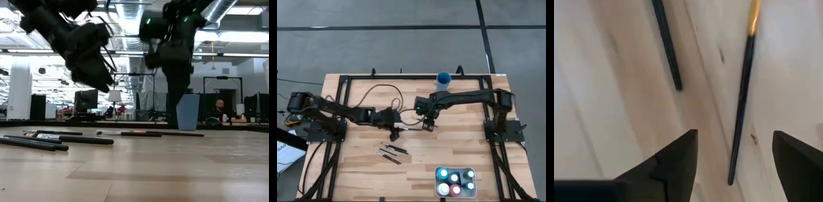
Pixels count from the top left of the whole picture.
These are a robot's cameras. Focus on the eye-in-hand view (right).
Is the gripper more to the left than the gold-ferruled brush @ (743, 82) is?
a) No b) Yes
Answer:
b
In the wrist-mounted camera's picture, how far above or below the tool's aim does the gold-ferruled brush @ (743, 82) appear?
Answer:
1.0 centimeters up
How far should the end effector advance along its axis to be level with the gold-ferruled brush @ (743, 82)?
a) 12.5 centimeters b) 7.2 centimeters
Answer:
b
